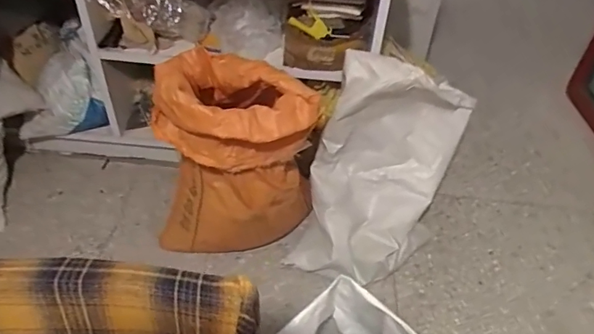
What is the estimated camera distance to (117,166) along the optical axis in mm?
1567

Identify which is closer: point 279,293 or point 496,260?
point 279,293

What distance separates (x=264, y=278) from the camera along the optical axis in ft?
4.458

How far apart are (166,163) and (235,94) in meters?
0.540

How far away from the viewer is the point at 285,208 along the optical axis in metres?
1.282

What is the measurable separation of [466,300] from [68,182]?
1.290 metres

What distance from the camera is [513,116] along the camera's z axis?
195.3cm

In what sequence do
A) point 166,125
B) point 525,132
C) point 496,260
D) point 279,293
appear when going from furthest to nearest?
point 525,132
point 496,260
point 279,293
point 166,125

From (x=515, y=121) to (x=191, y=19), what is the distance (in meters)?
1.399

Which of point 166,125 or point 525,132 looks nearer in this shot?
point 166,125

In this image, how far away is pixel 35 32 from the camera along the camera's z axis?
4.758ft

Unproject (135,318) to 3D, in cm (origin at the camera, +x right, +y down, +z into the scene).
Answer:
(-13.7, 12.9, 39.3)

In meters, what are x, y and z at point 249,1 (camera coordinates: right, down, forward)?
(-0.146, -0.505, 1.410)

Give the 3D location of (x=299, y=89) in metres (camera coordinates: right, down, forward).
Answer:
(0.005, -0.181, 1.071)

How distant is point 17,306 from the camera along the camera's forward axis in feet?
1.245

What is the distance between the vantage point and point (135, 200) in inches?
59.98

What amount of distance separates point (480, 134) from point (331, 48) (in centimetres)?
95.7

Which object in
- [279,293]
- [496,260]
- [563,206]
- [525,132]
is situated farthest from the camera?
[525,132]

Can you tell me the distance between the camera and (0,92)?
123.7 centimetres

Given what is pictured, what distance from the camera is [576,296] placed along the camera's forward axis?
53.31 inches

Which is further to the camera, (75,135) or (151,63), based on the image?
(75,135)

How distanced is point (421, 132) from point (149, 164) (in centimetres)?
92.7

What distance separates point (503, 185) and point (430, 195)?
1.592 ft
